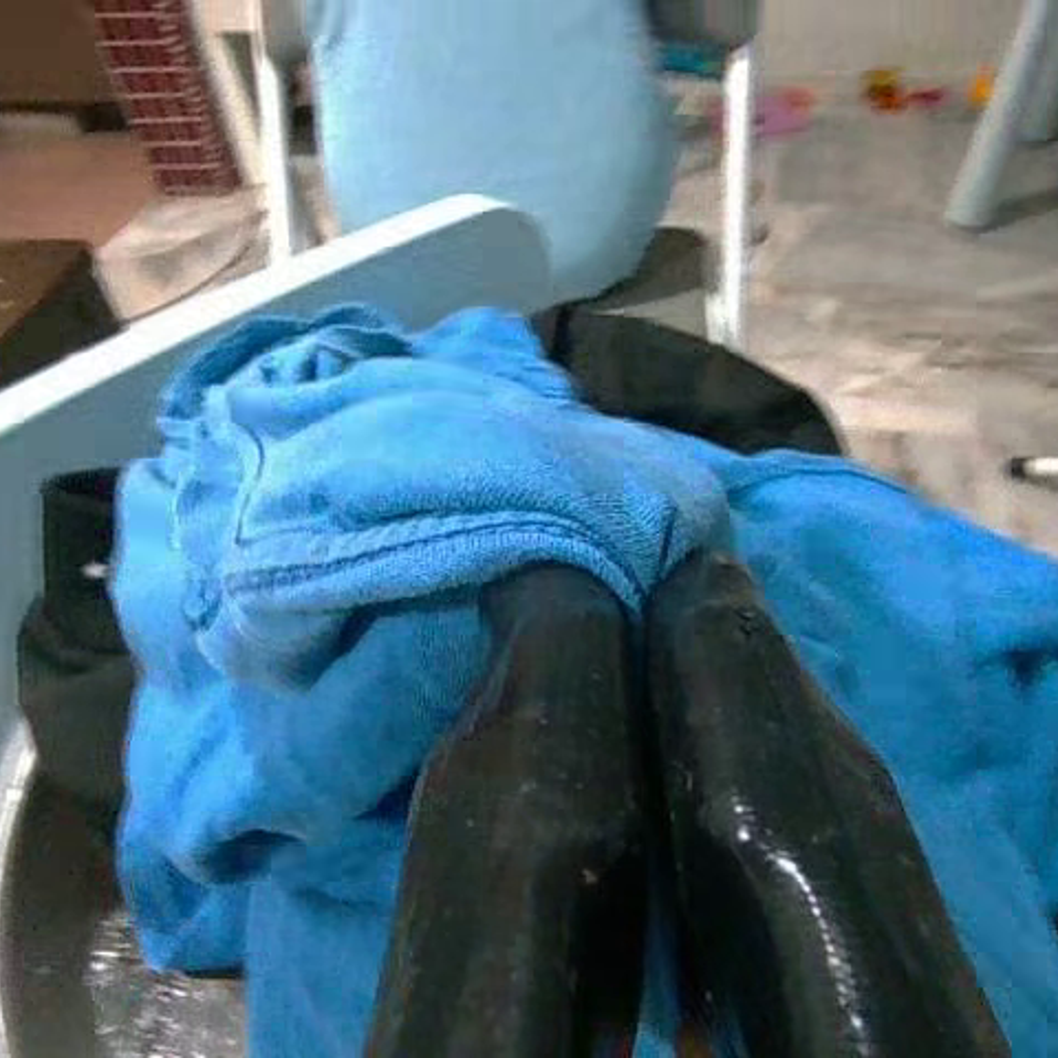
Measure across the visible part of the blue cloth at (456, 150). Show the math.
Actual size ≈ 29.3 cm
Edges: (322, 150), (675, 150)
Size in pixels = 675 − 322 = 353 px
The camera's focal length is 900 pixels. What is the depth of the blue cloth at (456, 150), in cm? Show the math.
Distance = focal length × actual size / size in pixels = 900 × 29.3 / 353 = 74.7 cm
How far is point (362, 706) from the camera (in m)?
0.107
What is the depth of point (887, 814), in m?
0.062
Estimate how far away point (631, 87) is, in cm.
70.7
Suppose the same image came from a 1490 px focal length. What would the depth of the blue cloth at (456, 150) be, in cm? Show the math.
Distance = focal length × actual size / size in pixels = 1490 × 29.3 / 353 = 123.7 cm
